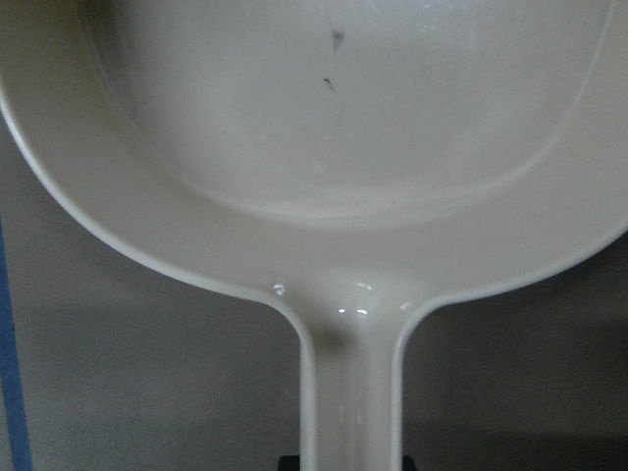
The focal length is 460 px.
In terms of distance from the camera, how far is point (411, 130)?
0.185 metres

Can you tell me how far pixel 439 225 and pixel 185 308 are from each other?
4.58 inches

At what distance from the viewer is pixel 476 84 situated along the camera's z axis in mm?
181

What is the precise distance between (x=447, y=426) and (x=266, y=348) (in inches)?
3.73

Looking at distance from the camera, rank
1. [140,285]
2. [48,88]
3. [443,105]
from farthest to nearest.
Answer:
[140,285] > [443,105] > [48,88]

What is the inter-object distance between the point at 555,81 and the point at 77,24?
0.186 meters

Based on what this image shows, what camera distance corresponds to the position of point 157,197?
0.172 meters

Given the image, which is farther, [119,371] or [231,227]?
[119,371]

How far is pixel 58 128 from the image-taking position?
0.513ft

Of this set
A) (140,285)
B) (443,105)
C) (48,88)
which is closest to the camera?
(48,88)

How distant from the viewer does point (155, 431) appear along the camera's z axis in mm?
222

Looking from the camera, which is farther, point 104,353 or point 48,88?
point 104,353

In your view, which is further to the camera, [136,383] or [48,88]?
[136,383]

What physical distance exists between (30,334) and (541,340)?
23.5 cm

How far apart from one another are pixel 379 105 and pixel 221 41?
0.217 ft

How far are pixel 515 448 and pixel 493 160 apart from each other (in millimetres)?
138

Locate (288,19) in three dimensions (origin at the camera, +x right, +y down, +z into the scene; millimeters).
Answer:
(-10, -84, 176)

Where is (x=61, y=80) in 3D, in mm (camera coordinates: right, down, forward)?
(-90, -56, 162)

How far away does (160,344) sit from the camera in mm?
211

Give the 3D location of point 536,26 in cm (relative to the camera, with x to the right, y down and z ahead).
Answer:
(8.6, -8.2, 17.6)

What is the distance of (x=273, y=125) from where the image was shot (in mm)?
186

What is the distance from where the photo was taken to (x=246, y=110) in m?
0.183

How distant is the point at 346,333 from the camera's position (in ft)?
0.519
